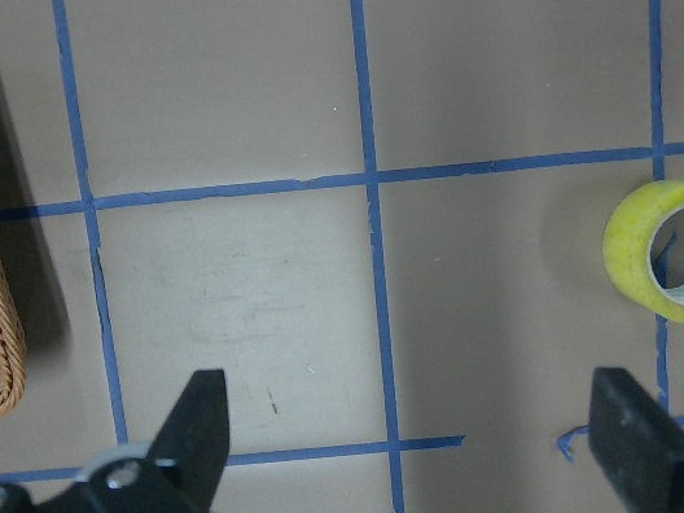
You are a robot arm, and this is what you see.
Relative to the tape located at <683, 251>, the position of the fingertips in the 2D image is lower.
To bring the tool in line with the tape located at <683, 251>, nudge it right.
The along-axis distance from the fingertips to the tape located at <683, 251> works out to 36.0 cm.
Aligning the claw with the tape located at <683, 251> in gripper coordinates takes 25.2 cm to the right and 4.8 cm down.
